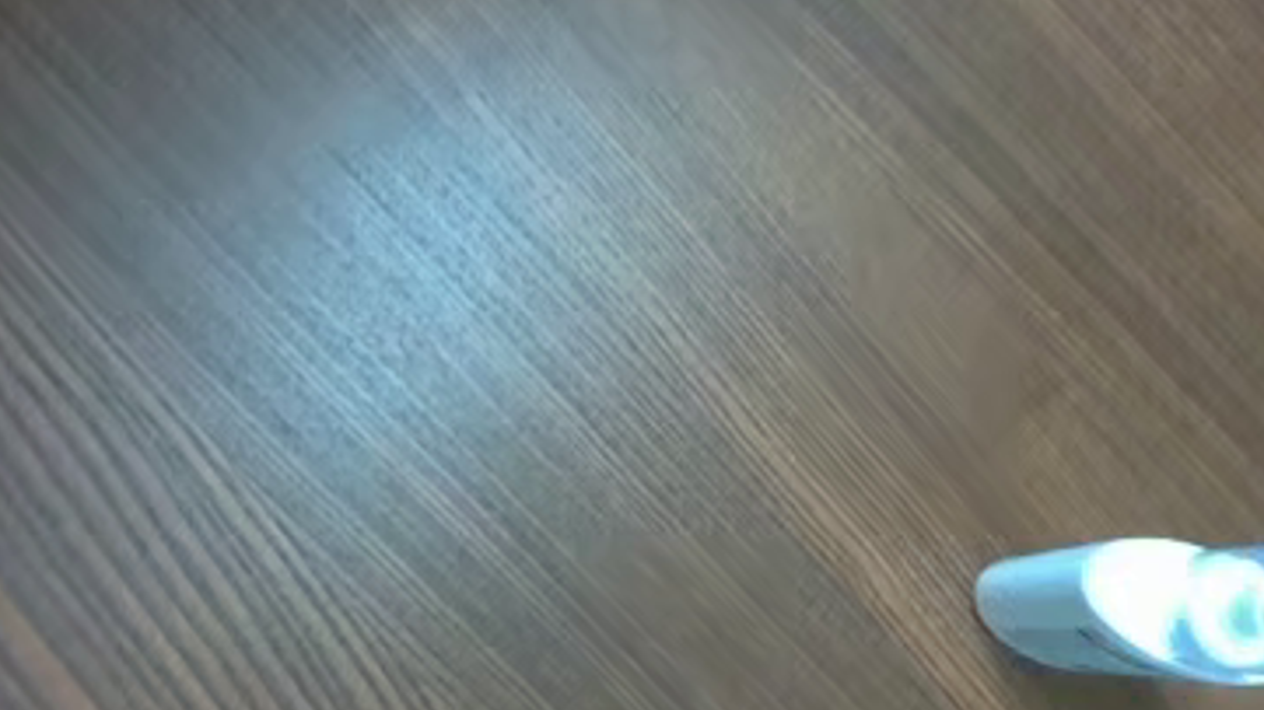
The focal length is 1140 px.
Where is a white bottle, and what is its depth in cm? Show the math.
Location: (1139, 603)
Opposite edges: (1174, 675), (1177, 542)
Apparent size = √((1177 − 1174)² + (675 − 542)²) = 133 px
True size ≈ 3.3 cm
Depth = focal length × true size ÷ apparent size = 1140 × 3.3 ÷ 133 = 28.3 cm
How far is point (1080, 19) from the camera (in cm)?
41.3
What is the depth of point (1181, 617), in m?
0.275
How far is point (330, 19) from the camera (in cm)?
36.4
